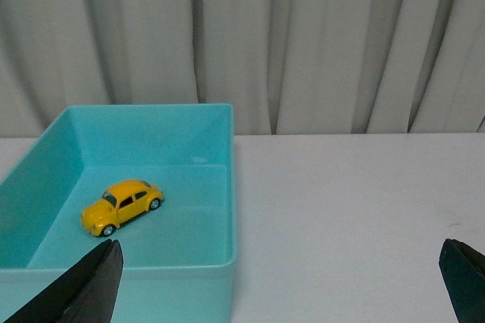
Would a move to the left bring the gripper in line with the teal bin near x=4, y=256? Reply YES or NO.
YES.
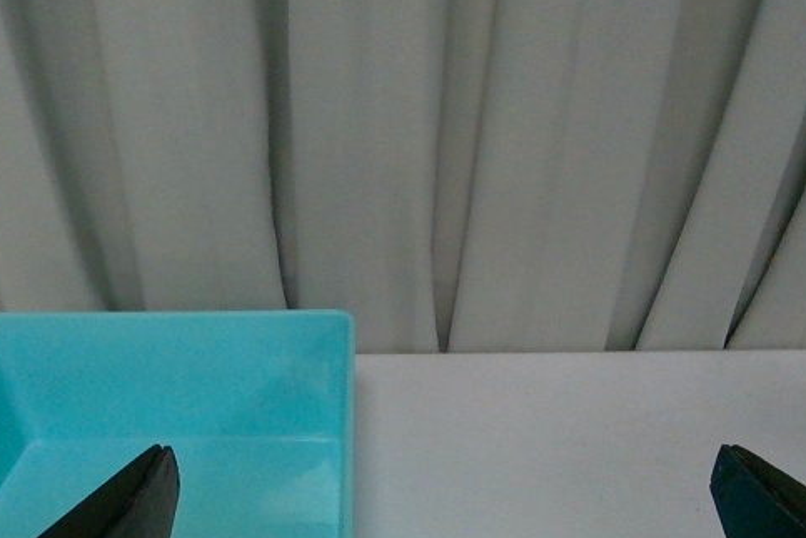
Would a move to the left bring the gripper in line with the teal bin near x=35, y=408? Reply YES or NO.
YES.
